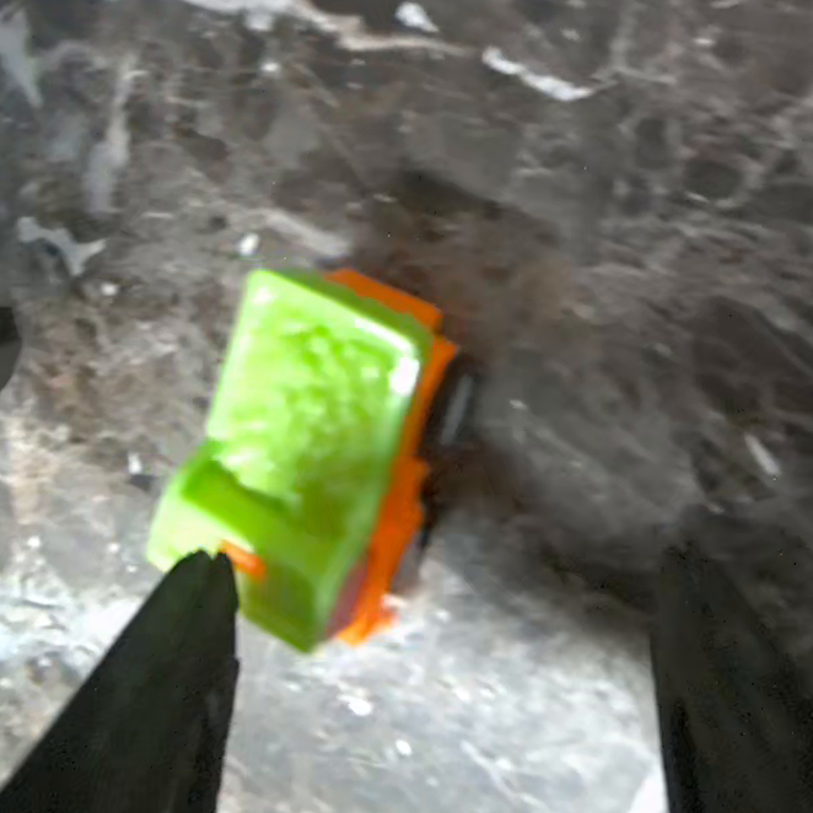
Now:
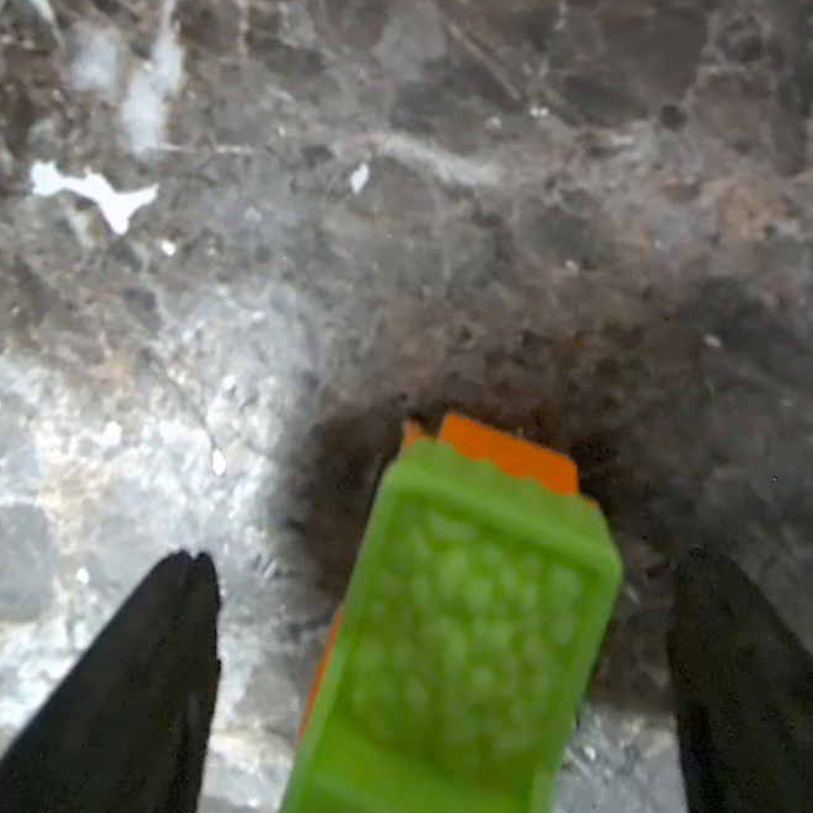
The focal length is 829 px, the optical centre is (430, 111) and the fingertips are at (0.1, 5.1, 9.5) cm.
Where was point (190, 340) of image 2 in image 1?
[120, 364]
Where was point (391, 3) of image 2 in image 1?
[278, 104]
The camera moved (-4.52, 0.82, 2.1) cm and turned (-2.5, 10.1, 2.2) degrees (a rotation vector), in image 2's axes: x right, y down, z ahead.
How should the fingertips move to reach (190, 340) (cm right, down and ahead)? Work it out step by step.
Same point in image 1: (120, 364)
Lens distortion: small
Corrected for the turn = (120, 364) rotated by (2.5, -10.1, -2.2) degrees = (-44, 360)
Disparity in x = -44 − 190 = -234 px
Pixels from centre = -44 − 430 = -474 px
Depth = (focal length × move right − pixels from centre × move ahead) ÷ disparity = (829 × (-4.52) − (-474) × 2.1) ÷ (-234) = (-3747.08 − (-995.4)) ÷ (-234) = -2751.68 ÷ (-234) = 11.8 cm
Right of the camera ≈ -3.4 cm
Down from the camera ≈ 3.0 cm
From the fingertips = (right, down, depth) − fingertips = (-3.4, 3.0, 11.8) − (0.1, 5.1, 9.5) = (-3.5, -2.1, 2.3) cm
Would closing now pinch that exact spot? no
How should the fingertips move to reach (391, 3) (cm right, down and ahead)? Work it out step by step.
Same point in image 1: (278, 104)
Lens distortion: small
Corrected for the turn = (278, 104) rotated by (2.5, -10.1, -2.2) degrees = (119, 75)
Disparity in x = 119 − 391 = -272 px
Pixels from centre = 119 − 430 = -311 px
Depth = (focal length × move right − pixels from centre × move ahead) ÷ disparity = (829 × (-4.52) − (-311) × 2.1) ÷ (-272) = (-3747.08 − (-653.1)) ÷ (-272) = -3093.98 ÷ (-272) = 11.4 cm
Right of the camera = (x − centre x) × depth ÷ focal length = (391 − 430) × 11.4 ÷ 829 = -0.5 cm
Down from the camera = (y − centre y) × depth ÷ focal length = (3 − 111) × 11.4 ÷ 829 = -1.5 cm
From the fingertips = (right, down, depth) − fingertips = (-0.5, -1.5, 11.4) − (0.1, 5.1, 9.5) = (-0.6, -6.6, 1.9) cm
Would closing now pinch that exact spot? no
